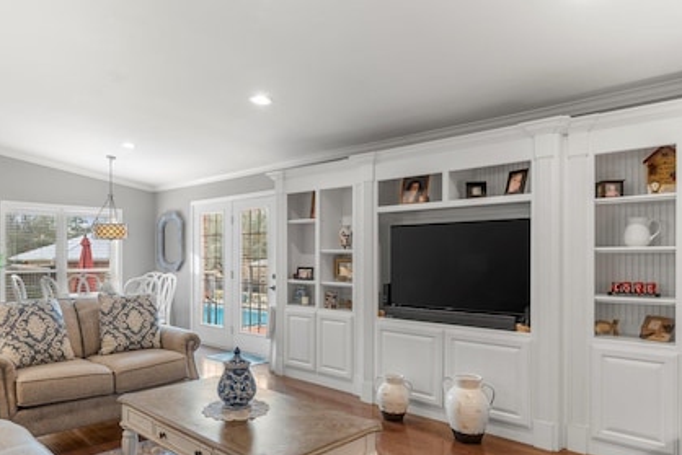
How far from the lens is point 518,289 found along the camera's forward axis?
3.73 meters

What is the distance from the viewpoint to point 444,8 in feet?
9.31

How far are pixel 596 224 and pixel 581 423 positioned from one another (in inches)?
53.3

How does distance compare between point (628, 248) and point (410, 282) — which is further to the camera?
point (410, 282)

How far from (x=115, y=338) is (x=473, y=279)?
2.84 metres

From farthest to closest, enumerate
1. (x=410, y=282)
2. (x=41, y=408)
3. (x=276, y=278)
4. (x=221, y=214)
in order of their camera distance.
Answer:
1. (x=221, y=214)
2. (x=276, y=278)
3. (x=410, y=282)
4. (x=41, y=408)

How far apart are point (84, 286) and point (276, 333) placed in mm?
3443

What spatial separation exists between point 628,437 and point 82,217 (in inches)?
270

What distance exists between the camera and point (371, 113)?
4294 mm

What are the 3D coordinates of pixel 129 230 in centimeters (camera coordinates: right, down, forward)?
(-327, 5, 744)

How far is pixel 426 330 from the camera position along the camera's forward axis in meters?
4.08

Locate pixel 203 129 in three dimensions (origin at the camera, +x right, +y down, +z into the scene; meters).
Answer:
(-1.41, -0.98, 5.04)

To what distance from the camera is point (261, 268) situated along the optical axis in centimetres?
625

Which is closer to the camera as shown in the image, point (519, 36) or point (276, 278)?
point (519, 36)

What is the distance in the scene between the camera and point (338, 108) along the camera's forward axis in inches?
167

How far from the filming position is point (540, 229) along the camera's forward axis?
3614 millimetres

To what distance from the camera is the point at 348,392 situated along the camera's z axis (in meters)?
4.65

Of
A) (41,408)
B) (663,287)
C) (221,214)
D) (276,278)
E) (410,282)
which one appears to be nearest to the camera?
(41,408)

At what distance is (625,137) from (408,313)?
1.94 m

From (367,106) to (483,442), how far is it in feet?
8.76

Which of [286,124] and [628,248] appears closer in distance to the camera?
[628,248]

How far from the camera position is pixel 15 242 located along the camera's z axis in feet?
20.7

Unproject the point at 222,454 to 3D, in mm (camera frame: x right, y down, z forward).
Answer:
(-492, 941, 1970)
